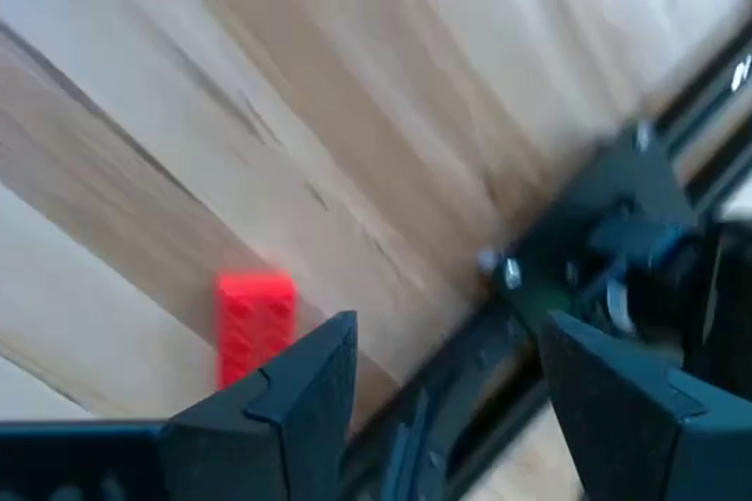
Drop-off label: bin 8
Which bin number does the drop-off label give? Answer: Bin 8
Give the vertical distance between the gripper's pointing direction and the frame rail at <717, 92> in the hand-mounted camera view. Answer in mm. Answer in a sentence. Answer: In the end effector's frame, the frame rail at <717, 92>'s up/down displacement from the approach line is 51 mm up.
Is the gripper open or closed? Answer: It is open.
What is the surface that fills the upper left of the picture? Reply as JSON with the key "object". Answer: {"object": "wooden surface"}
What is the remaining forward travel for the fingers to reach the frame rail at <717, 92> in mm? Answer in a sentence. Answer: The gripper's remaining advance to be level with the frame rail at <717, 92> is 199 mm.
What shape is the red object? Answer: It is a rectangular block with a bumpy, studded surface.
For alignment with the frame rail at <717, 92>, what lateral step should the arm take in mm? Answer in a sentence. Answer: In the left-right direction, the frame rail at <717, 92> is displaced from the claw by 179 mm to the right.
